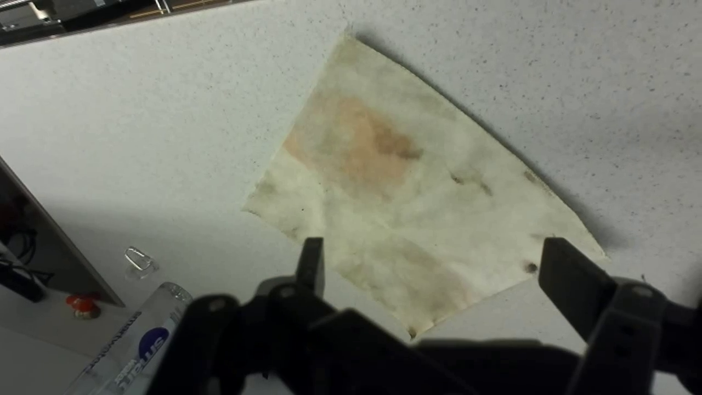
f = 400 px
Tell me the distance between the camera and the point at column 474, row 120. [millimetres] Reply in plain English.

335mm or so.

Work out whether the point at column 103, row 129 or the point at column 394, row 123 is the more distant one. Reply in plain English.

It's the point at column 103, row 129.

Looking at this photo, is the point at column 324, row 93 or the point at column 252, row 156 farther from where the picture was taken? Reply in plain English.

The point at column 252, row 156 is further.

